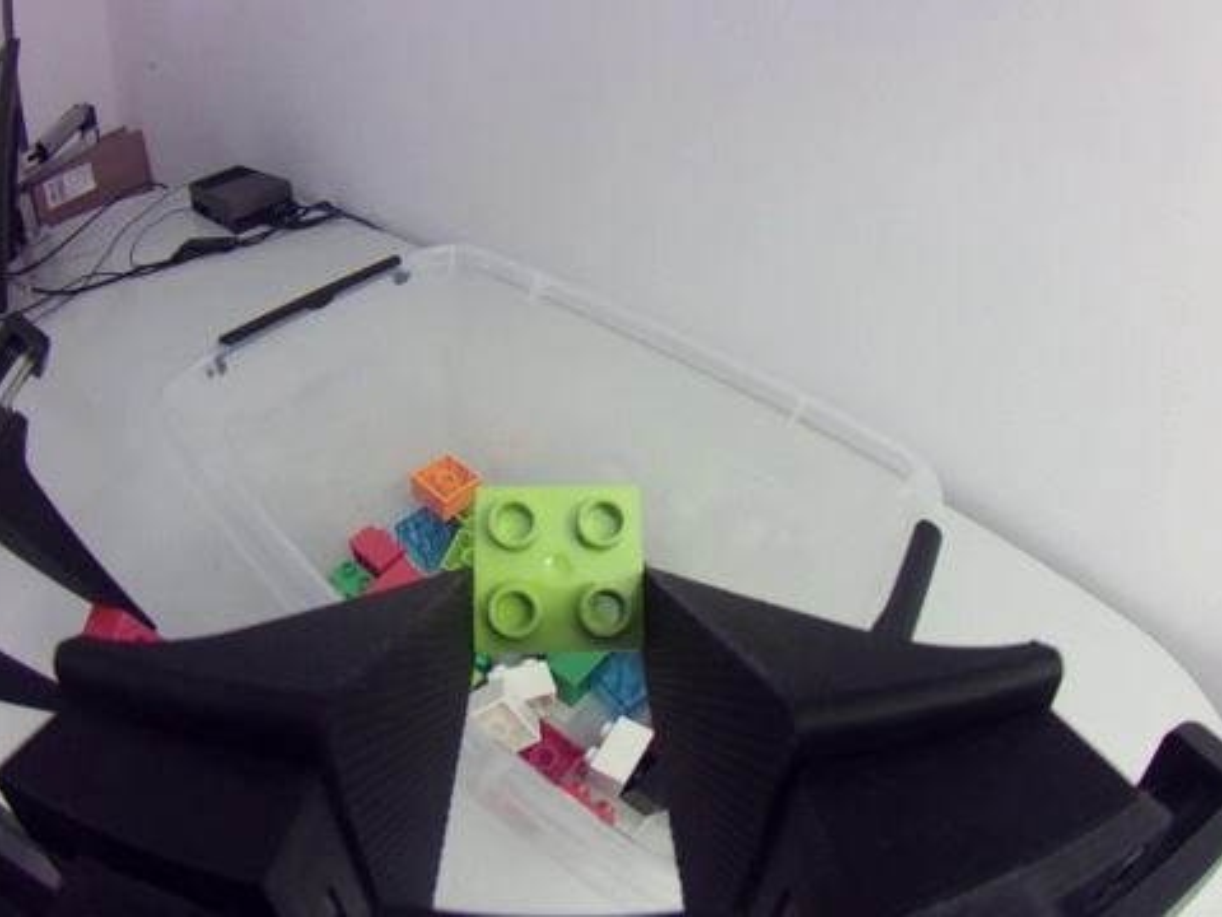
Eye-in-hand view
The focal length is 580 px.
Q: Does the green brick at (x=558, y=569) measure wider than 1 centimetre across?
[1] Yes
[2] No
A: 1
